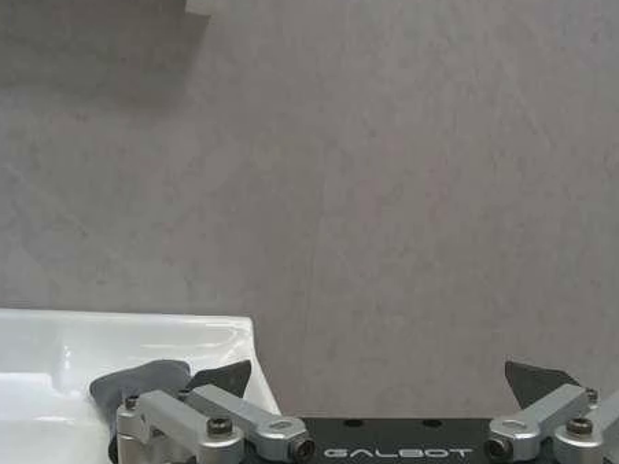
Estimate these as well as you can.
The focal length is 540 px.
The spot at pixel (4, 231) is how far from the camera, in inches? approximately 24.7in
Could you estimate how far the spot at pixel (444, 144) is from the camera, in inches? approximately 29.6in
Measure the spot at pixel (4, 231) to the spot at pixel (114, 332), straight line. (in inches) approximately 6.5in
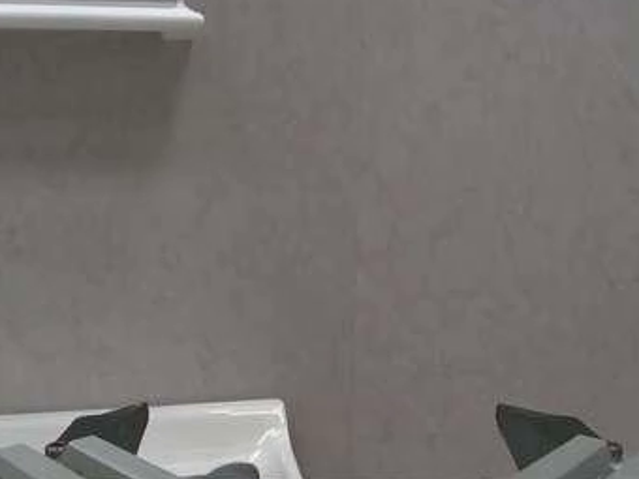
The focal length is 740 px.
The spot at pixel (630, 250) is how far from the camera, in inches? approximately 33.0in
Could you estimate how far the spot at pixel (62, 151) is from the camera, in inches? approximately 26.9in
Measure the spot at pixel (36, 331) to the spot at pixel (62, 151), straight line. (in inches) approximately 7.1in
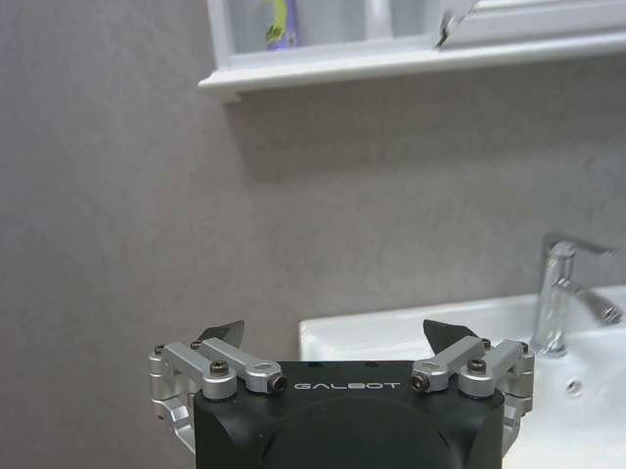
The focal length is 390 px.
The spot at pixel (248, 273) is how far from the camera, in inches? approximately 25.3in
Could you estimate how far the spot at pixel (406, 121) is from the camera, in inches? approximately 23.3in
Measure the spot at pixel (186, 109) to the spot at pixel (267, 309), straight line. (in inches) approximately 13.6in
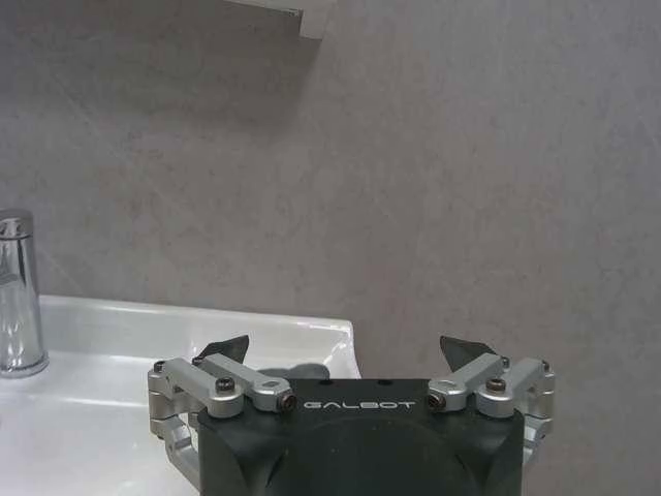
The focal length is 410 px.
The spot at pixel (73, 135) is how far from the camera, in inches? approximately 19.3in
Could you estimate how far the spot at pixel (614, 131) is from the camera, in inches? approximately 22.2in
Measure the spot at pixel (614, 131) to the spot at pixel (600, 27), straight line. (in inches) approximately 5.5in
